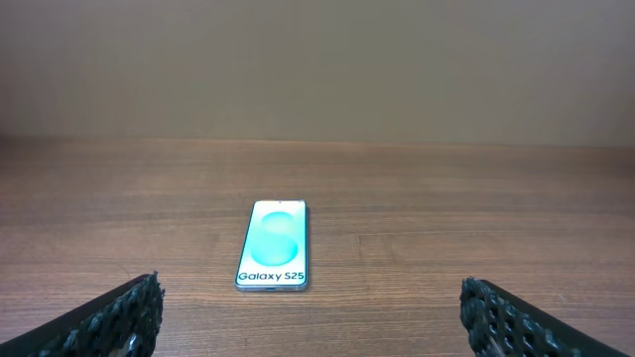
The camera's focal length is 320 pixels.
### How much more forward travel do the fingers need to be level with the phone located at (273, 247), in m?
0.209 m

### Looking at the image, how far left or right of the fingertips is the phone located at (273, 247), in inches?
1.9 in left

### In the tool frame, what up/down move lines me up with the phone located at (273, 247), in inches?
5.8 in down

